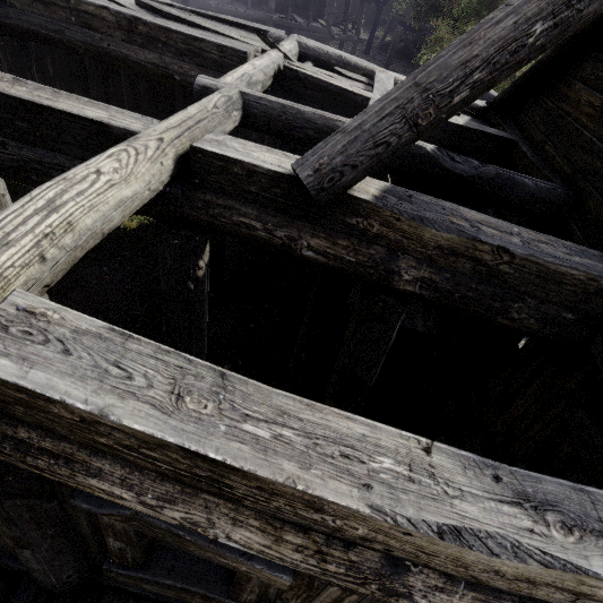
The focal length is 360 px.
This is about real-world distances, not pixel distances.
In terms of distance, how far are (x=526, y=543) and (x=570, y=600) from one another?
0.43m

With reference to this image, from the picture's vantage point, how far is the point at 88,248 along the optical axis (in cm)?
221

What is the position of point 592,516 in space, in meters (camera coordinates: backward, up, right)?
(-1.58, -0.95, 1.27)

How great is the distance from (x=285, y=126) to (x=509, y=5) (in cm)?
244

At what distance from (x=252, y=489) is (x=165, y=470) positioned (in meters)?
0.40

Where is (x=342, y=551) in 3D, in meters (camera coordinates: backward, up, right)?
(-1.64, -1.17, 0.19)

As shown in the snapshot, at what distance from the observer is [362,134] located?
287 cm

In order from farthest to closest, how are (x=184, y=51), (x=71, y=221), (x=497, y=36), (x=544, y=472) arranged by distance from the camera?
(x=184, y=51) → (x=544, y=472) → (x=497, y=36) → (x=71, y=221)

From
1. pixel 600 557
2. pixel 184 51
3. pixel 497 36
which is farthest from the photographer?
pixel 184 51

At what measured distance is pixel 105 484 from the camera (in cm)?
162

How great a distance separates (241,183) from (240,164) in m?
0.17

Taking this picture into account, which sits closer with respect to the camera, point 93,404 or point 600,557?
point 93,404

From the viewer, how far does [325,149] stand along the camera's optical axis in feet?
9.58

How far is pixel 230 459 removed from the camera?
137 centimetres

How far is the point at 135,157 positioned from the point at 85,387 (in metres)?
1.95

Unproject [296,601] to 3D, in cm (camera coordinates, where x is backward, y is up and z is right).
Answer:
(-260, -225, -4)

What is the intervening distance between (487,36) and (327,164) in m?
1.42

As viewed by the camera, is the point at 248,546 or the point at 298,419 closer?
the point at 298,419

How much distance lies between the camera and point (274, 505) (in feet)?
5.00

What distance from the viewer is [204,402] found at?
1494mm

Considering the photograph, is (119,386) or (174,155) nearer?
(119,386)

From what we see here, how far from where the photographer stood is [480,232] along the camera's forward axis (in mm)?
3301

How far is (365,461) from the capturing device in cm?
152
